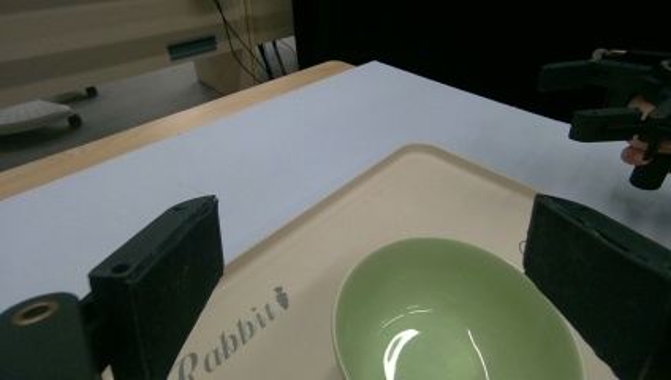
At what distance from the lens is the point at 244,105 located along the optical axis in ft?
1.725

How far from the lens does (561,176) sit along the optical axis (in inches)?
14.91

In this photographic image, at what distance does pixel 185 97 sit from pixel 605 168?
177.4 centimetres

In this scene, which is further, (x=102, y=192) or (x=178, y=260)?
(x=102, y=192)

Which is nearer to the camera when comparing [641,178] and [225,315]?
[225,315]

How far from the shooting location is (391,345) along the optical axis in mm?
222

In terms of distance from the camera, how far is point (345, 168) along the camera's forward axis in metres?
0.381

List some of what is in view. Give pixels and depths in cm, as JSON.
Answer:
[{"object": "glossy bowl", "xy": [450, 315], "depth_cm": 22.4}]

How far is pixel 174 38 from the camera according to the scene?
4.231ft

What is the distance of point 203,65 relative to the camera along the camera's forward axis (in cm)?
180.6

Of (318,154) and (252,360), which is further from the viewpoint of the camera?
(318,154)

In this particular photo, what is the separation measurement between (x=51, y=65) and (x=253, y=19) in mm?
761

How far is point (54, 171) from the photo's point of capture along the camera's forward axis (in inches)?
15.11

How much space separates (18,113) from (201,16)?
0.823m

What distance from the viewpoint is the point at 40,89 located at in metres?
1.079

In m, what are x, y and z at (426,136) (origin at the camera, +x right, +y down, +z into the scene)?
(0.119, -0.067, 0.440)

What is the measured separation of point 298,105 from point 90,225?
0.299 m

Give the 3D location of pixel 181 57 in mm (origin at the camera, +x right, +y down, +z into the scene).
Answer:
(-602, -519, 1343)
